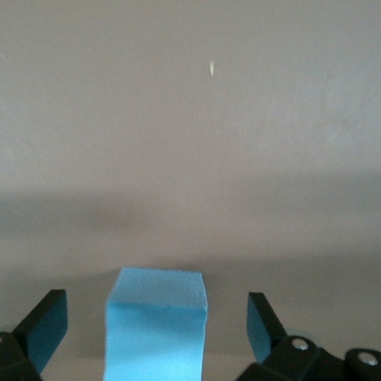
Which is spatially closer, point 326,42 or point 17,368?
point 17,368

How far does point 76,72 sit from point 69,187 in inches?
3.15

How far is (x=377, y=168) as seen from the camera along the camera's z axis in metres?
0.22

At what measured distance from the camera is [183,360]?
171mm

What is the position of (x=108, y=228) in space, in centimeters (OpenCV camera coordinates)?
(-5.9, 2.7, 21.8)

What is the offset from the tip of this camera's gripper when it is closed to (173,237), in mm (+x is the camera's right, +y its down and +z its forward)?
(6, -30, 57)

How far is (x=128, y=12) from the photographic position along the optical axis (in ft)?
0.68

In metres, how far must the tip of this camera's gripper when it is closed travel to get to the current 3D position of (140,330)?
0.02

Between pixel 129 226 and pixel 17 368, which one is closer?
pixel 17 368

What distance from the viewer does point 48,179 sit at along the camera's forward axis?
214mm

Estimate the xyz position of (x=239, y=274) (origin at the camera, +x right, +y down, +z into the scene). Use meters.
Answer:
(0.035, 0.061, 0.224)

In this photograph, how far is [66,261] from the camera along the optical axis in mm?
220

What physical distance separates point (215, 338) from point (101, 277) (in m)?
0.10

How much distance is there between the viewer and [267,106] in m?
0.21

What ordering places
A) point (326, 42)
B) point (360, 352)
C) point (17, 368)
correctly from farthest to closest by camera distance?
point (326, 42), point (360, 352), point (17, 368)

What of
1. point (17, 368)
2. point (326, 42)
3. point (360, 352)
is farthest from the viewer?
point (326, 42)

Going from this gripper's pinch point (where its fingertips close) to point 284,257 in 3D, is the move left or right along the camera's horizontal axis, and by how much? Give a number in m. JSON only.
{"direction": "right", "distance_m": 0.085}

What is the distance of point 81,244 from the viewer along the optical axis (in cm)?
21.9

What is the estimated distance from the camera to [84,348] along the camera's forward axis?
0.739 ft

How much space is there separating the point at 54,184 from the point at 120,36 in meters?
0.11

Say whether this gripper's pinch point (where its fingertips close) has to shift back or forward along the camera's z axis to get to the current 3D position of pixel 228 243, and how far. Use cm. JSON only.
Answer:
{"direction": "forward", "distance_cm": 5.8}

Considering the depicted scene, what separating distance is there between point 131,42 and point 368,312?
0.844ft

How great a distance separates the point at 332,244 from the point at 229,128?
0.11m

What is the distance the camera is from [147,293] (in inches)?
7.19

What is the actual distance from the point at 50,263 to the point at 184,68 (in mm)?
169

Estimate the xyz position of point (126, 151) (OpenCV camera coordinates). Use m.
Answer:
(-0.045, -0.027, 0.215)

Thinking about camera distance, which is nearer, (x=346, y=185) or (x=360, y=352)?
(x=360, y=352)
